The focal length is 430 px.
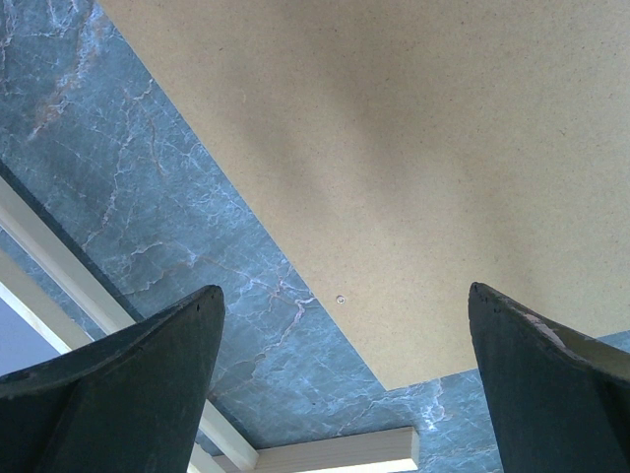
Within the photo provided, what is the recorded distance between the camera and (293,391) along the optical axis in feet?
0.958

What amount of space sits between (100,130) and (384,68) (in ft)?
0.473

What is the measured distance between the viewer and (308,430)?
0.312 meters

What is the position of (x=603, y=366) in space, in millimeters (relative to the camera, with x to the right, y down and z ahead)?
(52, 23, 72)

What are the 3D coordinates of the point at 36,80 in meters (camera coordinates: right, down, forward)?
(-0.133, -0.075, 0.214)

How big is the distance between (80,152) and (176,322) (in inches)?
6.37

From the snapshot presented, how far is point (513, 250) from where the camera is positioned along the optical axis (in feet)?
0.646

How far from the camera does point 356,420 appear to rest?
29.3 centimetres

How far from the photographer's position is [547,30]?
0.486 ft

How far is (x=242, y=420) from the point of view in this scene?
0.323 m

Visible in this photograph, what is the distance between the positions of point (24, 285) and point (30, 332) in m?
0.129

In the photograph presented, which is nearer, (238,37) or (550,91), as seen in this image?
(550,91)

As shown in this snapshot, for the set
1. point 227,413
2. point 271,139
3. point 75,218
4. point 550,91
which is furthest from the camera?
point 227,413

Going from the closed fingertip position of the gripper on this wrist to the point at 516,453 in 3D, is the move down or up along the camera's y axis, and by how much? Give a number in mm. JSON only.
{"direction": "down", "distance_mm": 35}

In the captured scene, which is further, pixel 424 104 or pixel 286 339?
pixel 286 339

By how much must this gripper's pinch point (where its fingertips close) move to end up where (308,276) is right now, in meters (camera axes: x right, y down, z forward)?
(-0.013, 0.003, 0.086)

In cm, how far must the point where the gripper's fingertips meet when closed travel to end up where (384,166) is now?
7.0

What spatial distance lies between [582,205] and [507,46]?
77 millimetres

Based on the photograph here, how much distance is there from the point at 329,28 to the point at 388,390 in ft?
0.697

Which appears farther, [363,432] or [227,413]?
[227,413]

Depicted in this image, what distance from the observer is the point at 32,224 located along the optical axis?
0.253 m

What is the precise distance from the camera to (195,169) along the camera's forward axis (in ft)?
0.716

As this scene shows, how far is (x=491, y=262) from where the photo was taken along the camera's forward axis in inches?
8.00

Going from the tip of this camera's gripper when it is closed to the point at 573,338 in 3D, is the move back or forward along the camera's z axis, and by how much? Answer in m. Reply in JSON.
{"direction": "back", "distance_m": 0.061}

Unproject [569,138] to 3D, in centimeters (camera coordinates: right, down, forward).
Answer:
(10.4, -4.0, 16.5)

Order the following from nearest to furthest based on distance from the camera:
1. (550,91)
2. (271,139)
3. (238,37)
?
(550,91) < (238,37) < (271,139)

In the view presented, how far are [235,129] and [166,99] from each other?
34mm
